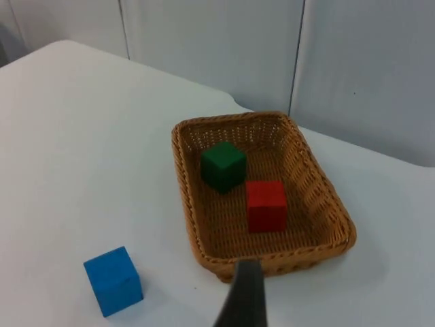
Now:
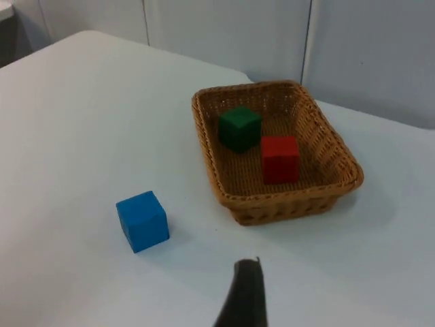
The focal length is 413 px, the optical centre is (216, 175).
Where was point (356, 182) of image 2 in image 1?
[348, 241]
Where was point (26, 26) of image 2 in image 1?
out of view
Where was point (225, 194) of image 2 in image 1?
[206, 256]
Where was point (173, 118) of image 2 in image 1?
[153, 147]
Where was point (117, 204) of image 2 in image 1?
[85, 264]
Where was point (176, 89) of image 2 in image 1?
[157, 112]
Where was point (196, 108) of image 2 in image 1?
[176, 144]
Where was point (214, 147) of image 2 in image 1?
[195, 188]
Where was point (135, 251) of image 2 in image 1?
[105, 315]
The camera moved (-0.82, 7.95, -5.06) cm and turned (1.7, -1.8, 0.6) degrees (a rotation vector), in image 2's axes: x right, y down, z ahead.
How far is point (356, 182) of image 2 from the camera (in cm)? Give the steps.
Same point in image 1: (348, 241)
Lens distortion: small
Without the rotation = (348, 241) rotated by (-1.7, 1.8, -0.6) degrees = (364, 253)
Shift in y = 253 - 182 = 71 px
Pixels from centre = 253 - 175 = 78 px
Depth = (focal length · move down - pixels from centre · move ahead) / shift = (413 · 7.95 - 78 · (-5.06)) / 71 = (3283.35 - (-394.68)) / 71 = 3678.03 / 71 = 51.8 cm
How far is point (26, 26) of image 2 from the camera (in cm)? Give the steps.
Same point in image 1: out of view, so can't triangulate
Depth by eye ≈ 124.0 cm
